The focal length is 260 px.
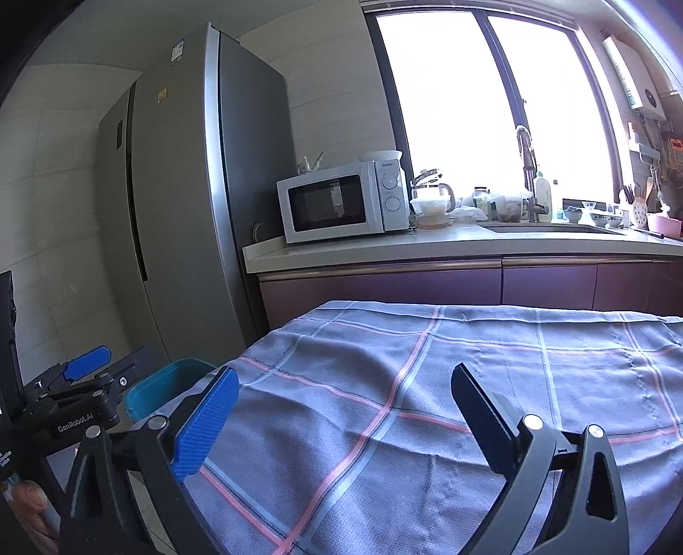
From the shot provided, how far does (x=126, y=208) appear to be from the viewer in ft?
2.55

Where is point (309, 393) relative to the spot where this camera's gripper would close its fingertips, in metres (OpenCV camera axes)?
(-0.038, 0.068, 0.138)

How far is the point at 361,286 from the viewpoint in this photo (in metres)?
0.71

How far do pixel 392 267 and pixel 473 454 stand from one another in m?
0.55

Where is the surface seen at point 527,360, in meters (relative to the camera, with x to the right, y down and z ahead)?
(0.217, 0.076, 0.248)

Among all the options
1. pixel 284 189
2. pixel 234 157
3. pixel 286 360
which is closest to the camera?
pixel 286 360

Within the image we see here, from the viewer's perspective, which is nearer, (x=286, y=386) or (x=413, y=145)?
(x=286, y=386)

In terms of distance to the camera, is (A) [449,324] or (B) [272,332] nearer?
(A) [449,324]

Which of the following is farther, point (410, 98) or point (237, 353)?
point (410, 98)

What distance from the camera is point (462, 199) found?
1.10 metres

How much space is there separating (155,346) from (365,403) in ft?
3.89

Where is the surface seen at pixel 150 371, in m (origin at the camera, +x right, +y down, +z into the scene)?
(-0.135, 0.052, 0.141)

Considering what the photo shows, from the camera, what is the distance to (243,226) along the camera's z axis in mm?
804

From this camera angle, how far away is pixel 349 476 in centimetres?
16.4

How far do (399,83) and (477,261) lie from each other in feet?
3.62

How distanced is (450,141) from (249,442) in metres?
1.39

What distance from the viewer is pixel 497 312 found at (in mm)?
358

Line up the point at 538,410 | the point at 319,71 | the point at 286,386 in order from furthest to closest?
the point at 319,71 → the point at 286,386 → the point at 538,410

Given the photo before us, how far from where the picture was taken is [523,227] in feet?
2.88

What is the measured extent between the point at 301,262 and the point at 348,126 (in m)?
0.81

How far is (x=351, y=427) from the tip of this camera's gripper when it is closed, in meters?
0.12

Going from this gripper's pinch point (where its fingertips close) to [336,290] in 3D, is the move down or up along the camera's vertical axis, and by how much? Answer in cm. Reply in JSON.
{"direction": "up", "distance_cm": 5.3}

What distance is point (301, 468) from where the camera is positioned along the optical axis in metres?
0.17

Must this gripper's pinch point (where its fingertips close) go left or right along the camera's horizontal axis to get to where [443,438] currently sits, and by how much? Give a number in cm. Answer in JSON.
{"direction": "right", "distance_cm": 8.2}

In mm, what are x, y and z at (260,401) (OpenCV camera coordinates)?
(-89, 113, 257)

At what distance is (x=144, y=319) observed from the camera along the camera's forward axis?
3.138 feet

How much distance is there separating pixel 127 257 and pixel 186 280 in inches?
17.83
